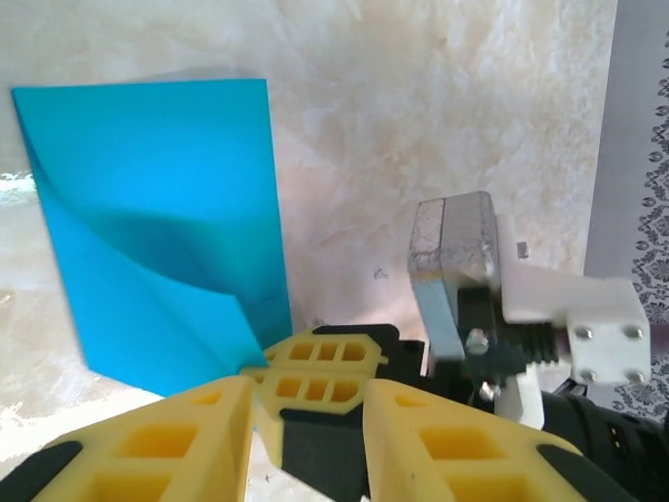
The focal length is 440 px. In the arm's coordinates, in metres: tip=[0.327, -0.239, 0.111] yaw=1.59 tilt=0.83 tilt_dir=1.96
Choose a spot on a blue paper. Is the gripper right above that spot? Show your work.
Blue paper: at (155, 173)
Going straight down, the gripper lands at: (121, 297)
Offset right in the picture ≈ 0.015 m
Offset up in the picture ≈ 0.045 m
Picture right, in the arm's axes = (cos(yaw), sin(yaw)) = (cos(1.59), sin(1.59)) = (-0.019, 1.000)
Picture up, in the arm's axes = (-sin(yaw), cos(yaw)) = (-1.000, -0.019)
Move = offset right * picture right + offset up * picture up = 0.015 * (-0.019, 1.000) + 0.045 * (-1.000, -0.019) = (-0.045, 0.014) m
Goal = tip + move = (0.327, -0.239) + (-0.045, 0.014) = (0.282, -0.225) m
Length of the move = sqrt((-0.045)^2 + 0.014^2) = 0.047 m
Lined up (within 0.02 m)? 0.047 >= 0.02, so no
